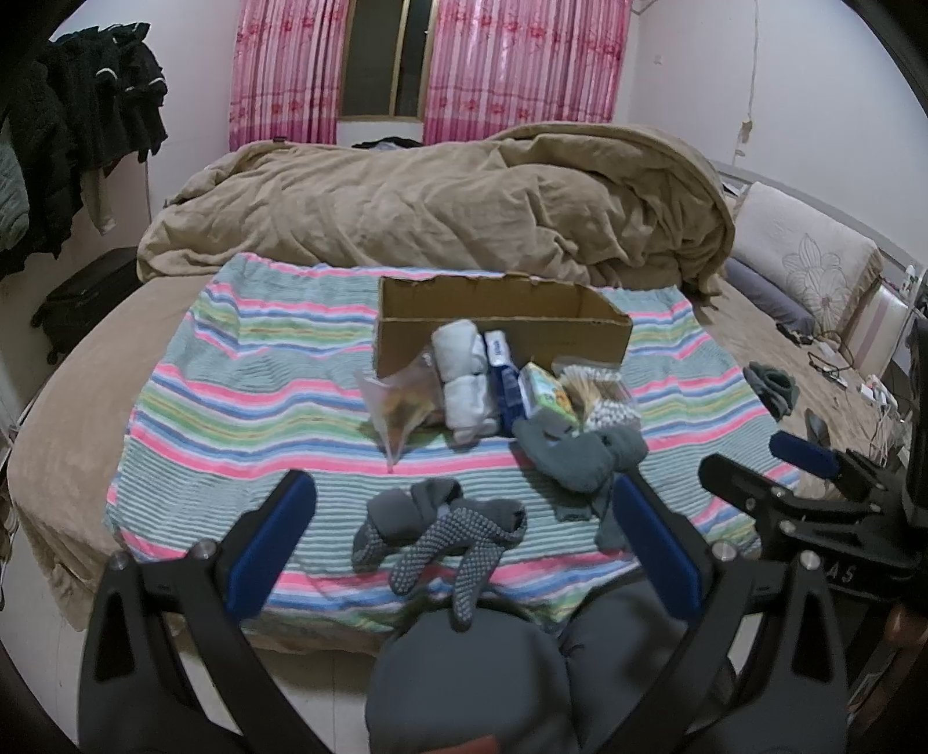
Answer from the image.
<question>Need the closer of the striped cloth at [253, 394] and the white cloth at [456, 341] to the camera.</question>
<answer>The white cloth</answer>
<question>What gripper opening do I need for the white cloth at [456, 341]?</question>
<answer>3.9 centimeters</answer>
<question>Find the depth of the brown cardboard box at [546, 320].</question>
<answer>30.8 centimeters</answer>
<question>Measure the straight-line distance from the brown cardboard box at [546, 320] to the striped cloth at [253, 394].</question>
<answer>28.9 centimeters</answer>
